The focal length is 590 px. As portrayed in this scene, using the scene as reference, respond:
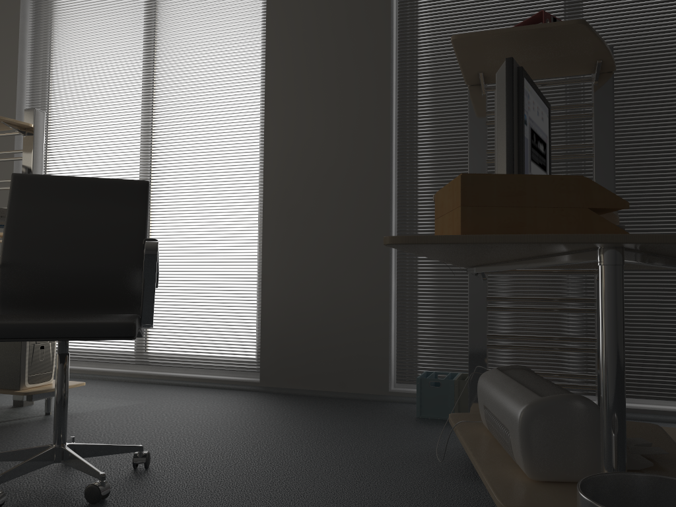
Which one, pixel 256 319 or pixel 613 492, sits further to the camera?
pixel 256 319

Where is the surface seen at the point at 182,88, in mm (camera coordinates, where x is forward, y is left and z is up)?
(3920, 1041, 1103)

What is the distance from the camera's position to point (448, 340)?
3264mm

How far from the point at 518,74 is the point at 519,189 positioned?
0.82 m

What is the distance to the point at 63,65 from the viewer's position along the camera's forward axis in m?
4.27

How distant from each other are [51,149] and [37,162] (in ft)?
4.05

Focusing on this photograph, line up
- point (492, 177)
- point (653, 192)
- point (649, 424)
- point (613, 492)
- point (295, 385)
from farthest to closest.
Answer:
point (295, 385) → point (653, 192) → point (649, 424) → point (492, 177) → point (613, 492)

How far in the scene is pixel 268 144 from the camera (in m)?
3.61

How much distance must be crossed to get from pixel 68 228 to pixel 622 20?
288cm

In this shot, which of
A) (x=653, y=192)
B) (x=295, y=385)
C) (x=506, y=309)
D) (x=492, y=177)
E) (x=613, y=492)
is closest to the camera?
(x=613, y=492)

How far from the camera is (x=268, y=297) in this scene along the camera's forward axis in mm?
3551

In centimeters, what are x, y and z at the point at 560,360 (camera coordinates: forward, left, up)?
(307, -117, -56)

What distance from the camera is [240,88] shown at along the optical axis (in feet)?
12.3

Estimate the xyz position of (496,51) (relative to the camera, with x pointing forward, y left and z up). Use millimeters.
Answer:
(2024, -549, 700)

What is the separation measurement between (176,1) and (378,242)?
222 cm

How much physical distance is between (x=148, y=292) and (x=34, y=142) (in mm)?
1745

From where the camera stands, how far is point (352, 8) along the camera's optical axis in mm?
3481

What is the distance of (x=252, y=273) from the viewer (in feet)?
12.5

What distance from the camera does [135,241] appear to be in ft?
7.13

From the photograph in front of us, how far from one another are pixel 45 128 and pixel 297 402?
2.79 meters

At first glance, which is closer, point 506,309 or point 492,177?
point 492,177

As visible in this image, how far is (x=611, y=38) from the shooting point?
3079 millimetres

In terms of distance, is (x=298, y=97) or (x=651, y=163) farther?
(x=298, y=97)
